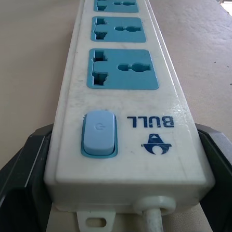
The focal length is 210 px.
- Width across the pale blue rocker switch at (99, 133), please. [meters] Use a full sentence.
- In reality, the pale blue rocker switch at (99, 133) is 0.013 m wide.
- What's the distance from my viewpoint to the power strip at (126, 103), in meters? Use a full sentence.
- The camera is separated from the power strip at (126, 103) by 0.087 m.
- Between the power strip at (126, 103) and the pale blue rocker switch at (99, 133), how far is it, in meters? Use a full sentence.
- The straight-line distance between the pale blue rocker switch at (99, 133) and the power strip at (126, 103) is 0.021 m.
